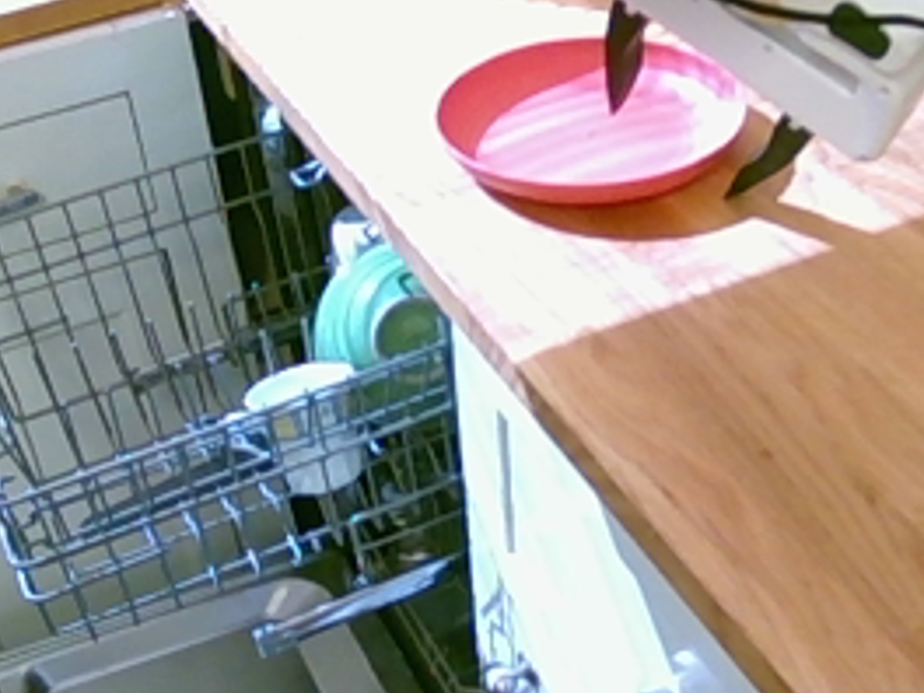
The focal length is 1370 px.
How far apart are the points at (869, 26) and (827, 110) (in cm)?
7.7
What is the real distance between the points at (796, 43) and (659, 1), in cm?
7.9
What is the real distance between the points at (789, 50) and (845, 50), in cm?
4.1
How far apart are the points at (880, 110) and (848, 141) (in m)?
0.036
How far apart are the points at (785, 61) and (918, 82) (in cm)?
6.8
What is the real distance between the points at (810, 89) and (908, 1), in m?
0.078
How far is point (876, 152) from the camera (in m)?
0.689
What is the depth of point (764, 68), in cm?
70.2
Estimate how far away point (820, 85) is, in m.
0.685
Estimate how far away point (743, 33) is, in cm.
69.5
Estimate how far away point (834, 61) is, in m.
0.672
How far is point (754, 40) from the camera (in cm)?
69.4
